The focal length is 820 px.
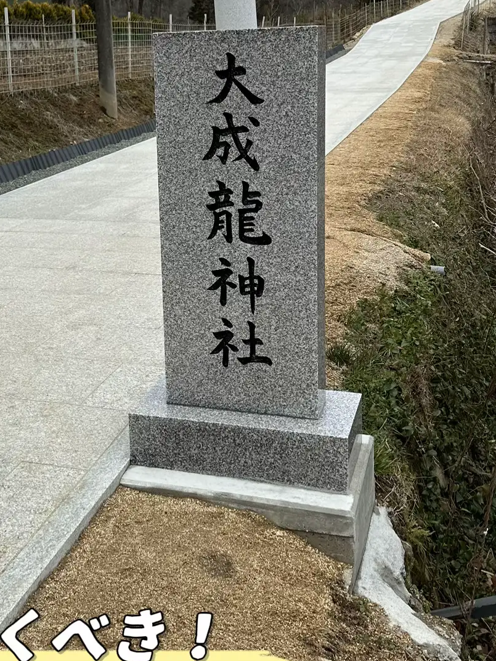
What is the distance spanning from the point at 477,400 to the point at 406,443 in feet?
4.78

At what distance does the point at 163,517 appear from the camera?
3.04 m

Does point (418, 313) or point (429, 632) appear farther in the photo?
point (418, 313)

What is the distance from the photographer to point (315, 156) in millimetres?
2921

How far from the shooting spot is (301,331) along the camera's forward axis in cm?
309

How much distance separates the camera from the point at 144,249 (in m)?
6.73

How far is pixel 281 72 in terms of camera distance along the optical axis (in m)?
2.82

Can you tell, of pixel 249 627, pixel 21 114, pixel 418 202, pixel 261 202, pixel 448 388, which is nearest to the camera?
pixel 249 627

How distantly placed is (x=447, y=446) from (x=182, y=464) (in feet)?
7.49

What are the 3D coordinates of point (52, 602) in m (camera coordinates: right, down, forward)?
(-0.61, 0.83, 2.58)

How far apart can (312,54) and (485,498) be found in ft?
10.0

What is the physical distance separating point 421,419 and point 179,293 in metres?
2.19

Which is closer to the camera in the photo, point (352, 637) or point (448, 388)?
point (352, 637)

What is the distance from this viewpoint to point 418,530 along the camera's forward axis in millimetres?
3809

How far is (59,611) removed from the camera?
2545mm

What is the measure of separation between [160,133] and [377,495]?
1.84 m

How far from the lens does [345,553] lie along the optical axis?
3007mm

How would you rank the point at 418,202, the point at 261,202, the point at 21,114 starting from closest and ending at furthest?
the point at 261,202
the point at 418,202
the point at 21,114

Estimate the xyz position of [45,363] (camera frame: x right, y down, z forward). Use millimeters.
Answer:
(-1102, 178, 4414)

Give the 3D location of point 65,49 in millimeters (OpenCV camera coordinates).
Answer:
(-3518, -5440, 15092)

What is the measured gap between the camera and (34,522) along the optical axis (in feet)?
9.67

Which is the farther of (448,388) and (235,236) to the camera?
(448,388)

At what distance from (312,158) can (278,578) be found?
142 centimetres
